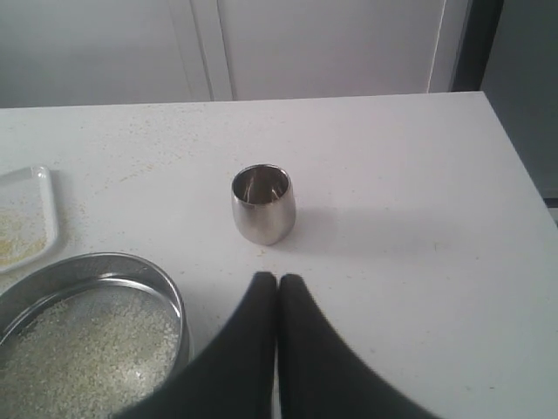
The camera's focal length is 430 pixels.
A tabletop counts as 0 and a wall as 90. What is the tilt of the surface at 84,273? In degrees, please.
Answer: 84 degrees
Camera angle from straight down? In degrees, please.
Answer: 44 degrees
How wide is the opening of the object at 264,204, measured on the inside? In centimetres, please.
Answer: 6.1 cm
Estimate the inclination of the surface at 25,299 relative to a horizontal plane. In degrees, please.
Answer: 89 degrees
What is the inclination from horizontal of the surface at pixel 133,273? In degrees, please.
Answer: 83 degrees
